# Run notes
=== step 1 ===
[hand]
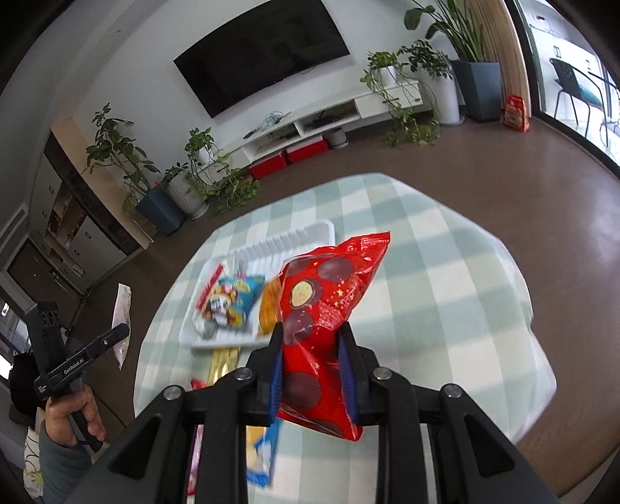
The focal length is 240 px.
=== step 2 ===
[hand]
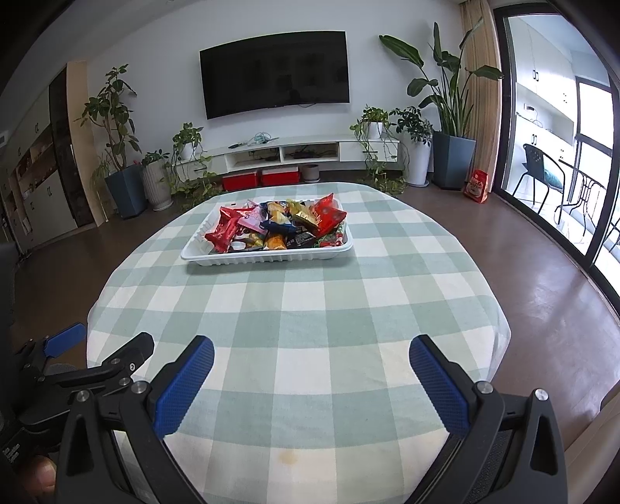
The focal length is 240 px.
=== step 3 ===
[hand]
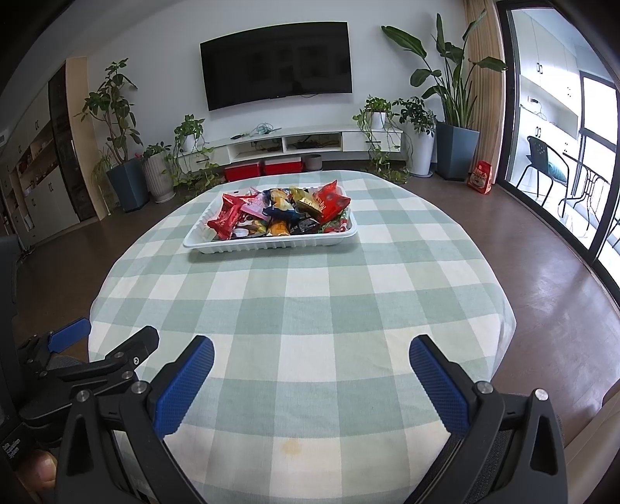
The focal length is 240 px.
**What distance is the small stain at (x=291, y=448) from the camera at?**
Seen from the camera, the small stain at (x=291, y=448) lies at a depth of 6.0 inches.

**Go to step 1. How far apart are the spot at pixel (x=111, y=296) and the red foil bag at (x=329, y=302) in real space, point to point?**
The red foil bag at (x=329, y=302) lies at a distance from the spot at pixel (x=111, y=296) of about 131.9 inches.

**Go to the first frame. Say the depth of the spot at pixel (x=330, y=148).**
From where the picture was taken, the spot at pixel (x=330, y=148) is about 75.2 inches away.

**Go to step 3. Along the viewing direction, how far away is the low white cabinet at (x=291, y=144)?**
From where the picture was taken, the low white cabinet at (x=291, y=144) is about 78.6 inches away.

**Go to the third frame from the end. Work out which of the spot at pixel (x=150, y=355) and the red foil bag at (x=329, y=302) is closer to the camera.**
For the spot at pixel (x=150, y=355) versus the red foil bag at (x=329, y=302), closer to the camera is the red foil bag at (x=329, y=302).

